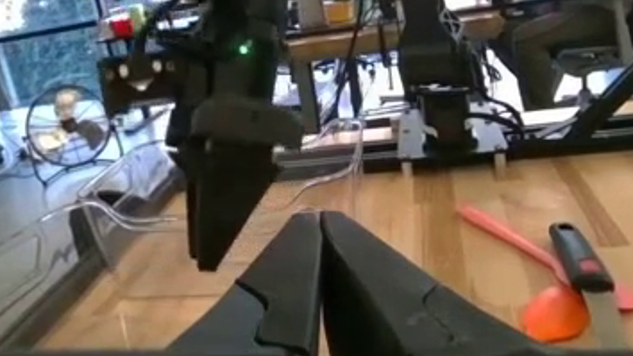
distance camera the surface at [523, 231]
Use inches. 21.5
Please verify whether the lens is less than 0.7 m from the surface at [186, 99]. Yes
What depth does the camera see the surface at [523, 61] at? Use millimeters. 2564
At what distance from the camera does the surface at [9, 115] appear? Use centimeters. 462.8
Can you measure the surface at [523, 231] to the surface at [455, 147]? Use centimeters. 19.5
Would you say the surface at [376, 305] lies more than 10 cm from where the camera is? No
